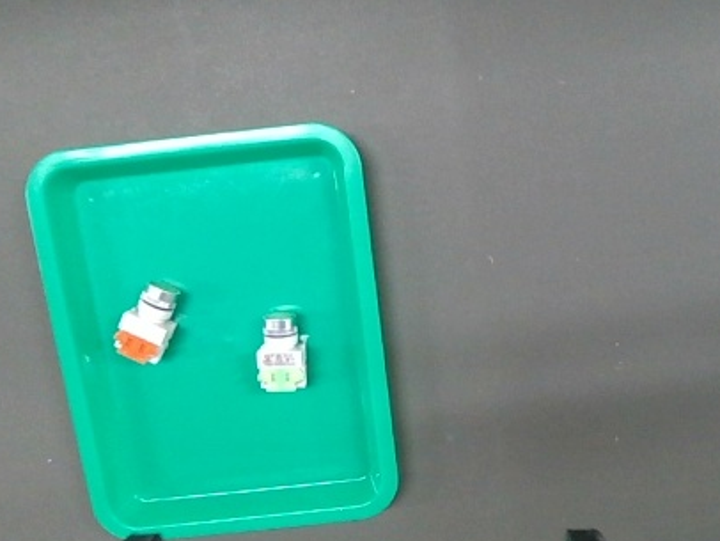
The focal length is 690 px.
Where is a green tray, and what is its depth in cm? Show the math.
Position in the image: (250, 220)
Edges: (189, 138), (235, 531)
Size in pixels = sqrt((235 - 189)^2 + (531 - 138)^2) = 396 px
Physical size ≈ 33.1 cm
Distance from the camera = focal length * physical size / size in pixels = 690 * 33.1 / 396 = 57.7 cm
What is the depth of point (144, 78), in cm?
54.3
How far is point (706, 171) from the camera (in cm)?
56.5
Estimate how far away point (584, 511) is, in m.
0.625
